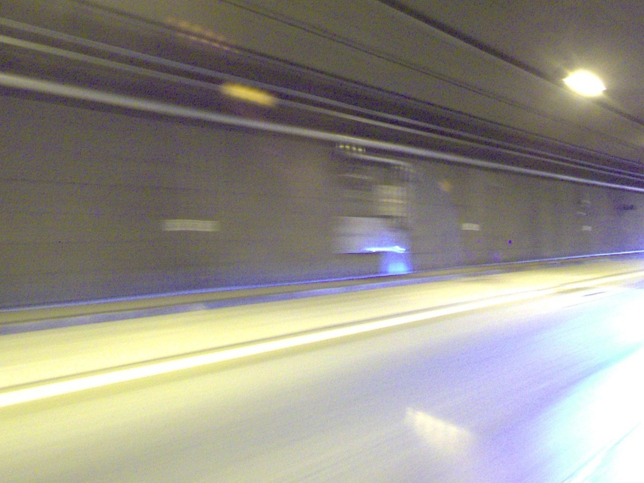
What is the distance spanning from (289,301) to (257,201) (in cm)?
240

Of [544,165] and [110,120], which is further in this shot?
[544,165]

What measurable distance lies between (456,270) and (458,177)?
10.2 ft

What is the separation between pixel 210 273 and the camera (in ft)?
31.4

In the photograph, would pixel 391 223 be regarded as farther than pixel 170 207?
Yes

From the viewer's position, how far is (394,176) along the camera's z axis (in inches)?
528

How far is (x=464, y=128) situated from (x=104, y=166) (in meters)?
11.7

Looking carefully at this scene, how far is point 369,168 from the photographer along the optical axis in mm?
12689

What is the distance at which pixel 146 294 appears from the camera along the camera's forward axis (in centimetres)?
870

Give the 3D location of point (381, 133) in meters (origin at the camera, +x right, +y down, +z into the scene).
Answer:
(1.66, -2.91, 13.12)

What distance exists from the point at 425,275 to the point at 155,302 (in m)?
7.24

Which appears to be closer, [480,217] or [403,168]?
[403,168]

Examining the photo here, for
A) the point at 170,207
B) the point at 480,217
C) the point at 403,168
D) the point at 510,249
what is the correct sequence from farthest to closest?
the point at 510,249 > the point at 480,217 > the point at 403,168 > the point at 170,207

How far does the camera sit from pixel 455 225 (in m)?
15.4

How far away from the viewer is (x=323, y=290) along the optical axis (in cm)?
1025

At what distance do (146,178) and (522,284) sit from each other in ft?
30.1

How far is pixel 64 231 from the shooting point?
25.4 feet

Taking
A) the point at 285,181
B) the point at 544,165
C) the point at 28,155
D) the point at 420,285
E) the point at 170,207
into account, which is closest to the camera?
the point at 28,155

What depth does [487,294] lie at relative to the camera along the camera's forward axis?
33.6ft

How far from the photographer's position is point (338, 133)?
37.6ft

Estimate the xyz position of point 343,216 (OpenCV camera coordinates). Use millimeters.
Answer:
(544, -625, 12007)

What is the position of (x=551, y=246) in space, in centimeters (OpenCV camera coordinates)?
(954, 18, 1992)

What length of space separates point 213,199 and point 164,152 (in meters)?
1.34
